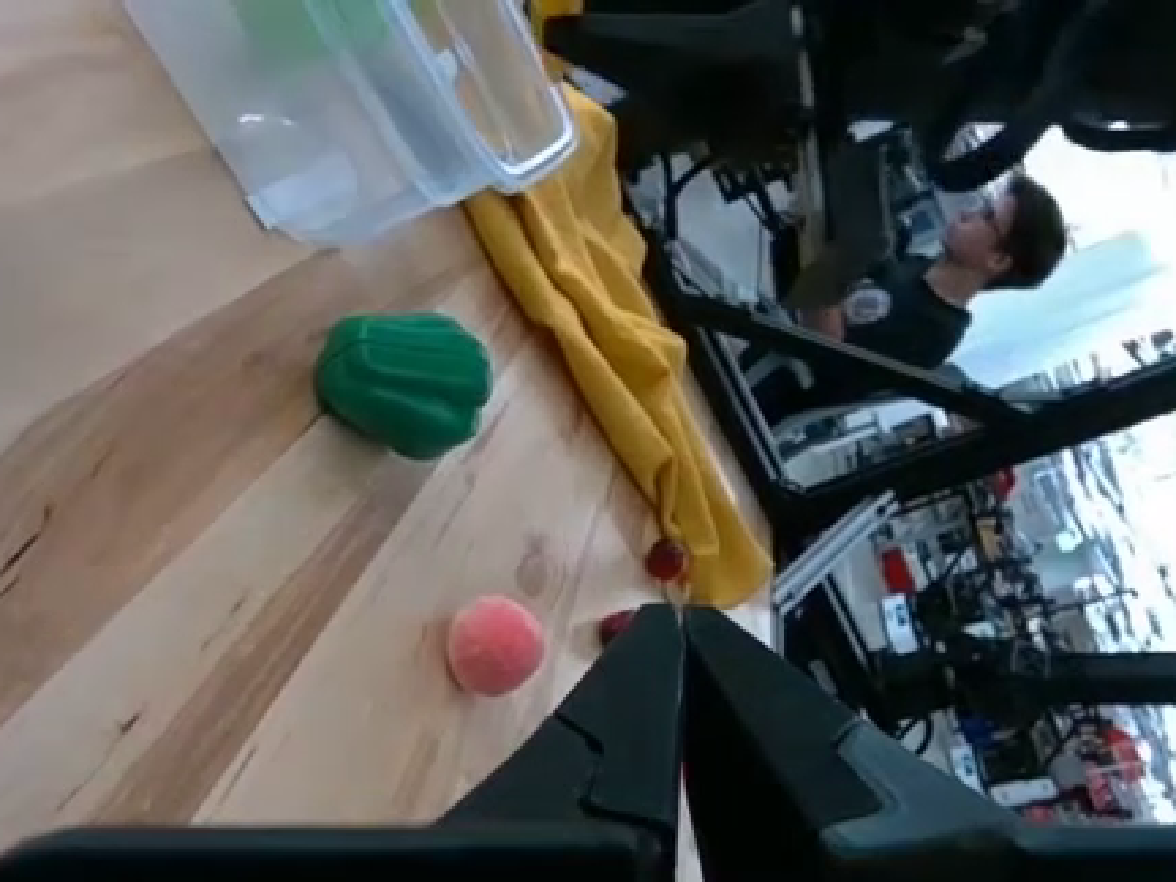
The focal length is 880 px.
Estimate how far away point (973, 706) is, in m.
0.869
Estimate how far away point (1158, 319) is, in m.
3.527
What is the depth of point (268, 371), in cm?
26.9
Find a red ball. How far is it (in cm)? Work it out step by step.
Location: (494, 638)
Edges: (495, 597), (495, 695)
Apparent size = 695 - 597 = 98 px
True size ≈ 3.4 cm
Depth = focal length · true size / apparent size = 880 · 3.4 / 98 = 30.5 cm
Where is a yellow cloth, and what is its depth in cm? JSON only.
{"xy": [562, 240], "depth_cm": 50.5}
